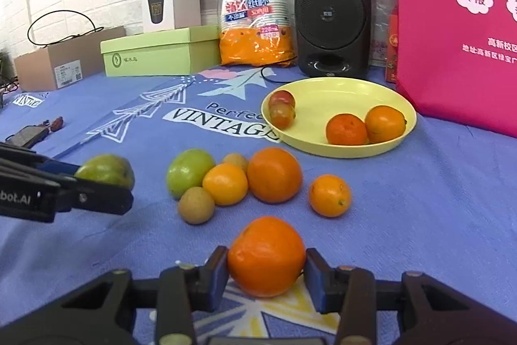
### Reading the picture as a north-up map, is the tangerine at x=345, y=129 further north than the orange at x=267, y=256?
Yes.

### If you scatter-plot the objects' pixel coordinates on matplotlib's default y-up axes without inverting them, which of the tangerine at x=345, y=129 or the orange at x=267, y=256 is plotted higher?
The orange.

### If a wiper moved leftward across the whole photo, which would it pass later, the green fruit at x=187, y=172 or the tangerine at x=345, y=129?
The green fruit.

